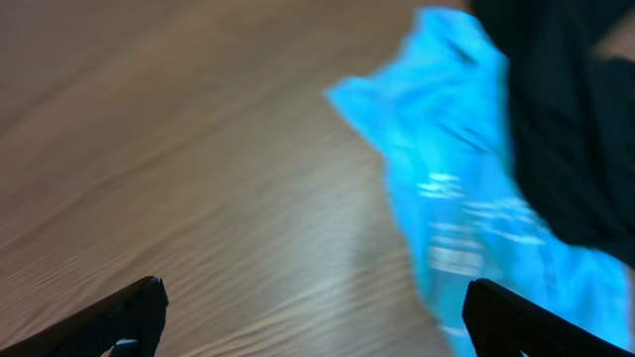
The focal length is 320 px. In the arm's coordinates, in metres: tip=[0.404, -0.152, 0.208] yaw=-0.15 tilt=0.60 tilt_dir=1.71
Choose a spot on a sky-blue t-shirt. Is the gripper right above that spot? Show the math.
Sky-blue t-shirt: at (446, 199)
Where the gripper would land: (359, 246)
Gap right in the picture ≈ 0.080 m
Gap up in the picture ≈ 0.044 m
Picture right, in the arm's axes = (cos(yaw), sin(yaw)) = (cos(-0.15), sin(-0.15)) = (0.989, -0.149)
Picture up, in the arm's axes = (-sin(yaw), cos(yaw)) = (0.149, 0.989)
Move = gap right × picture right + gap up × picture up = 0.080 × (0.989, -0.149) + 0.044 × (0.149, 0.989) = (0.086, 0.032) m
Goal = tip + move = (0.404, -0.152) + (0.086, 0.032) = (0.490, -0.120) m
Distance to move = √(0.086² + 0.032²) = 0.092 m
Lined up (within 0.02 m)? 0.092 ≥ 0.02, so no
